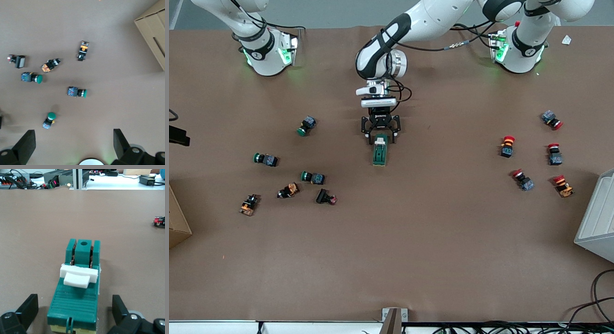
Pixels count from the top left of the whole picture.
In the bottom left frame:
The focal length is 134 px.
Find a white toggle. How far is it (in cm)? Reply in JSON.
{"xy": [76, 277], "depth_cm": 12.9}
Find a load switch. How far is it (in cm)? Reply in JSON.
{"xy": [75, 303], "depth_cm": 12.3}
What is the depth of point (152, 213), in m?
0.382
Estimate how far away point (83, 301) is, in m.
0.125
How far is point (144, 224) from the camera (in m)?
0.326
